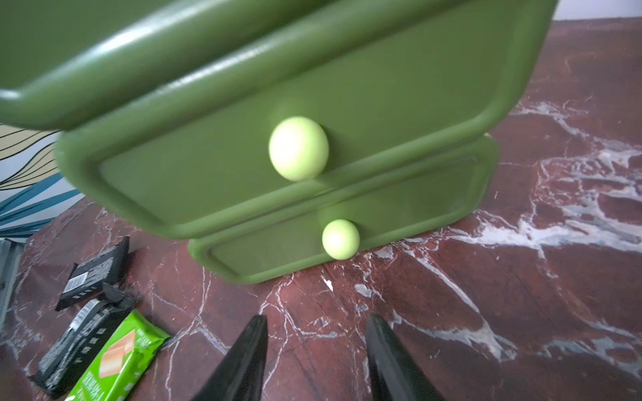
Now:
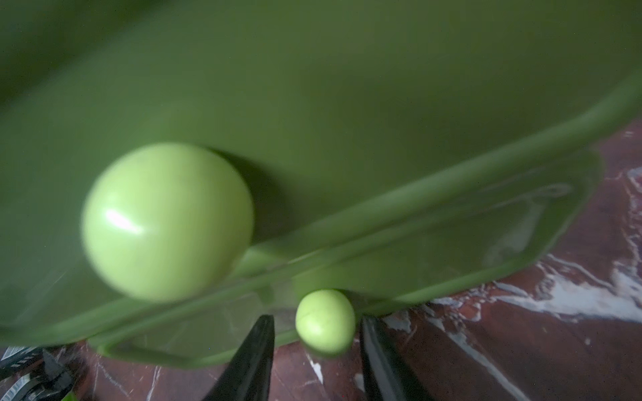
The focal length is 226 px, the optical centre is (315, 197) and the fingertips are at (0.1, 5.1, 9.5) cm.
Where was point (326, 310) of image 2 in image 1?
[343, 229]
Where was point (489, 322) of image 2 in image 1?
[442, 251]
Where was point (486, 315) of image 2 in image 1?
[441, 247]
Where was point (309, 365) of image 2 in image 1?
[323, 281]
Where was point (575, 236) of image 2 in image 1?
[501, 200]
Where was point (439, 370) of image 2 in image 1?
[409, 279]
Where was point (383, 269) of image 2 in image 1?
[378, 207]
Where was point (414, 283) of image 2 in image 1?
[397, 222]
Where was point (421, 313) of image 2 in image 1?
[400, 247]
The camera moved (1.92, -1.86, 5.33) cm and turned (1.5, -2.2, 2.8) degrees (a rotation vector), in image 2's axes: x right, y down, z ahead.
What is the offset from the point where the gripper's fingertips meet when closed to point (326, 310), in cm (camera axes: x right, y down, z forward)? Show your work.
In image 1: (343, 229)
Lens distortion: small
With the camera's turn undone = (343, 229) rotated by (-1.5, 2.2, -2.8) degrees = (354, 234)
Disparity in y = 234 - 310 = -76 px
Pixels from centre = 234 - 197 = 37 px
Depth = (focal length * move down - pixels from centre * move ahead) / disparity = (226 * (-1.86) - 37 * 5.33) / (-76) = (-420.36 - 197.21) / (-76) = -617.57 / (-76) = 8.1 cm
Right of the camera ~ 0.4 cm
Down from the camera ~ 3.8 cm
Offset = (right, down, depth) - fingertips = (0.4, 3.8, 8.1) - (0.1, 5.1, 9.5) = (0.3, -1.3, -1.4) cm
Is that point where the fingertips would close? maybe
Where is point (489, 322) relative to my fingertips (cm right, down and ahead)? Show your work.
In image 1: (442, 251)
Lens distortion: small
With the camera's turn undone = (442, 251) rotated by (-1.5, 2.2, -2.8) degrees = (457, 252)
Disparity in y = 252 - 322 = -70 px
Pixels from centre = 252 - 197 = 55 px
Depth = (focal length * move down - pixels from centre * move ahead) / disparity = (226 * (-1.86) - 55 * 5.33) / (-70) = (-420.36 - 293.15) / (-70) = -713.51 / (-70) = 10.2 cm
Right of the camera ~ 7.9 cm
Down from the camera ~ 5.3 cm
Offset = (right, down, depth) - fingertips = (7.9, 5.3, 10.2) - (0.1, 5.1, 9.5) = (7.8, 0.2, 0.7) cm
Is that point where the fingertips would close? no
